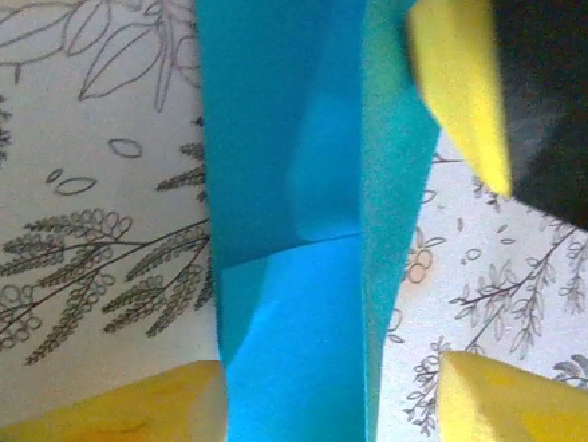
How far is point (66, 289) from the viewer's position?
8.8 cm

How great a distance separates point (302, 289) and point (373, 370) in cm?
2.8

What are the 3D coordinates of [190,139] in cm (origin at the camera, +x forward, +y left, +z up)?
(9.6, 1.9, 1.5)

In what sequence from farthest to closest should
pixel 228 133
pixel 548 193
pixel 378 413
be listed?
pixel 378 413, pixel 228 133, pixel 548 193

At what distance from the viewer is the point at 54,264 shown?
0.087m

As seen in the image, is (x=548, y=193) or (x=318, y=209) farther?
(x=318, y=209)

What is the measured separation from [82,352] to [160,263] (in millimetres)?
19

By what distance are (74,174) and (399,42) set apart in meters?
0.065

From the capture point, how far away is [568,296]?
16.0 centimetres

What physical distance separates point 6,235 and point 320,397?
0.069 meters

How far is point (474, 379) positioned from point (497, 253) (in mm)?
70

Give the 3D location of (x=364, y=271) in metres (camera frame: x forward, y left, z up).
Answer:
(0.114, -0.016, -0.011)

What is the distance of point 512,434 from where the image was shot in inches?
2.63

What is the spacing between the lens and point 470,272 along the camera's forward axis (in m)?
0.137

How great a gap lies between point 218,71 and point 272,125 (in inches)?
0.57

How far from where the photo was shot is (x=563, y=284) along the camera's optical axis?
0.158m

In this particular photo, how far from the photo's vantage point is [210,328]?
0.102 m

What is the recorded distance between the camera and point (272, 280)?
10.6 cm

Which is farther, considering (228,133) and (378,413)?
(378,413)

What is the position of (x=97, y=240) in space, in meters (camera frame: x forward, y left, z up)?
(0.090, 0.033, -0.003)

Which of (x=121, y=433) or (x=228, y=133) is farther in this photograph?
(x=228, y=133)

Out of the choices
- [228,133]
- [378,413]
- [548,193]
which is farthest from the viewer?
[378,413]

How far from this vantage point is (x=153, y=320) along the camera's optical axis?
0.315 ft
